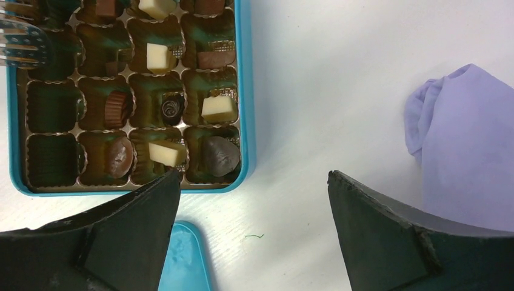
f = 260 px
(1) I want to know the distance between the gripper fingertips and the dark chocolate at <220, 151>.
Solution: Approximately 74 millimetres.
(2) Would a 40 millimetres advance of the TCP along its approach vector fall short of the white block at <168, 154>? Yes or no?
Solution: Yes.
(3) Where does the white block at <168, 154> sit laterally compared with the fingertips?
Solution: 71 millimetres to the left.
